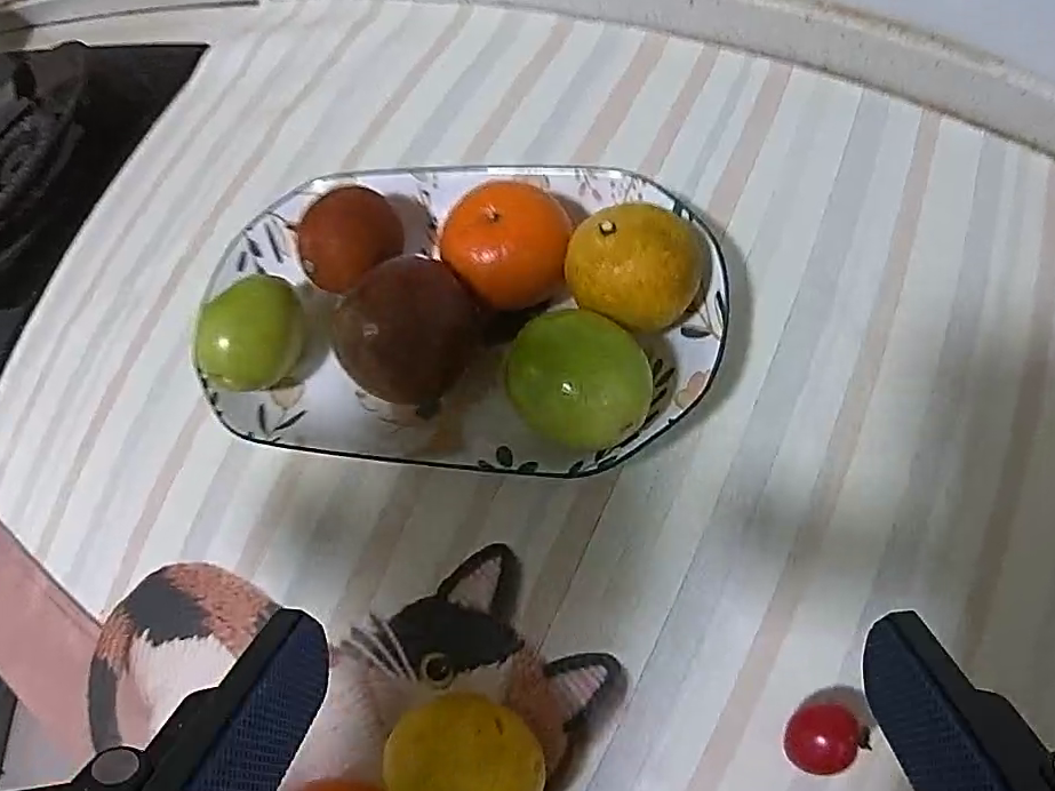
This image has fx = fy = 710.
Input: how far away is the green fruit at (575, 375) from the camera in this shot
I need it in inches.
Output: 10.6 inches
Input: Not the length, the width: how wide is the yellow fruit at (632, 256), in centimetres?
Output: 5.7 centimetres
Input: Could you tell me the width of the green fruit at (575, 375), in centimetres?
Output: 5.9 centimetres
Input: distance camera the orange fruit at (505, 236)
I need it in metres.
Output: 0.298 metres
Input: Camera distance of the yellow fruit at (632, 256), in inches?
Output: 10.9 inches
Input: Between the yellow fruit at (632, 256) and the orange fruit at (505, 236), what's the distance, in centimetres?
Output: 5.9 centimetres
